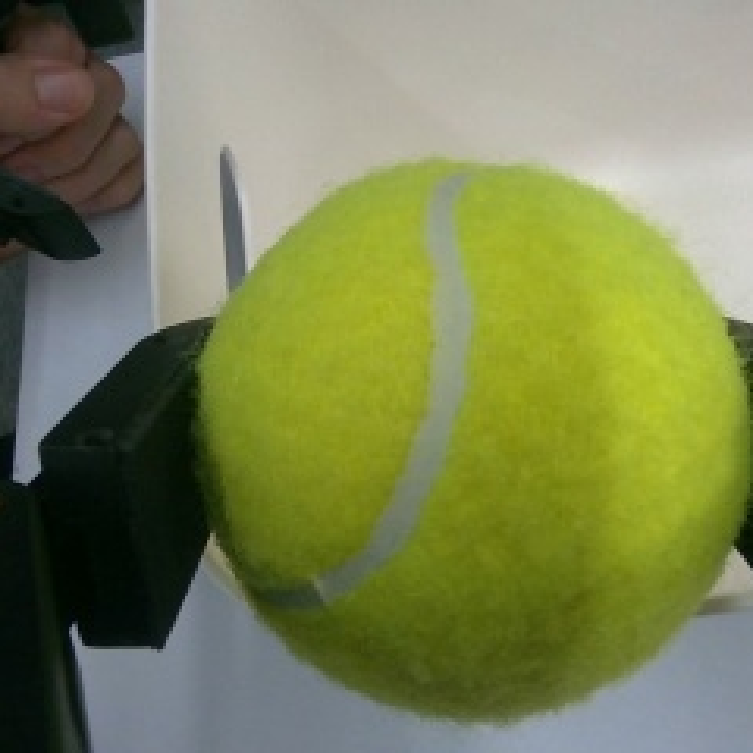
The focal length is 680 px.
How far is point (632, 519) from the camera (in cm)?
6.8
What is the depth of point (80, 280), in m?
0.301
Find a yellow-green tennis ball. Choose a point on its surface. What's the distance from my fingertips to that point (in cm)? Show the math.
Where the fingertips would meet: pixel (460, 415), depth ~ 11.2 cm
Yellow-green tennis ball: pixel (475, 409), depth ~ 6.7 cm
Ahead = object depth - fingertip depth = 6.7 - 11.2 = -4.5 cm
Right of the fingertips ~ -0.2 cm
Down from the fingertips ~ -0.3 cm
Distance = sqrt(ahead**2 + right**2 + down**2) = sqrt((-4.5)**2 + (-0.2)**2 + (-0.3)**2) = 4.5 cm
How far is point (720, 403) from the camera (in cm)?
7.5
